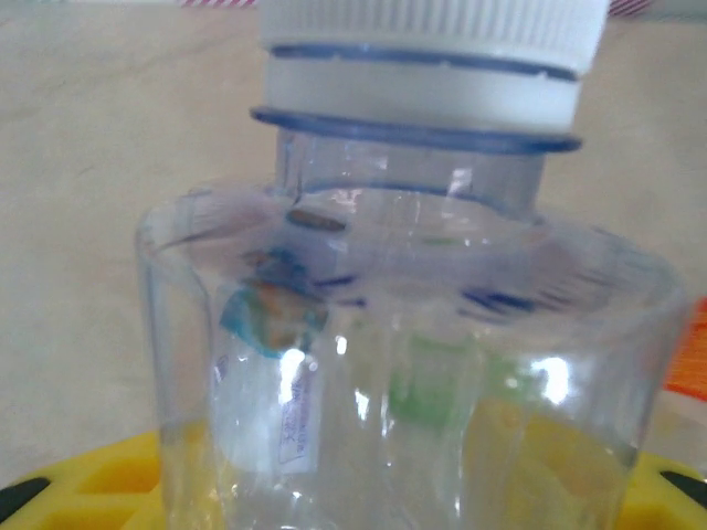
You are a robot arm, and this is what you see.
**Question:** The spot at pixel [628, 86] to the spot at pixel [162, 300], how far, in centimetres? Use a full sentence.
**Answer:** From the spot at pixel [628, 86] to the spot at pixel [162, 300] it is 43.6 cm.

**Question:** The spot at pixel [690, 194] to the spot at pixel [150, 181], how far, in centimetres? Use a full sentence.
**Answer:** From the spot at pixel [690, 194] to the spot at pixel [150, 181] it is 44.4 cm.

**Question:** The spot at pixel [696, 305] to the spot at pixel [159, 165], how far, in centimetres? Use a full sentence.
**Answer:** From the spot at pixel [696, 305] to the spot at pixel [159, 165] it is 40.8 cm.

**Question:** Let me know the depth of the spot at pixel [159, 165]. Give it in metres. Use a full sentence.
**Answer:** The camera sees the spot at pixel [159, 165] at a depth of 0.329 m.

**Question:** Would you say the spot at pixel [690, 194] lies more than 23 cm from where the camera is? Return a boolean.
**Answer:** True

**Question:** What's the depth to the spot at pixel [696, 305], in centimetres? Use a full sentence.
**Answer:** Seen from the camera, the spot at pixel [696, 305] lies at a depth of 30.9 cm.

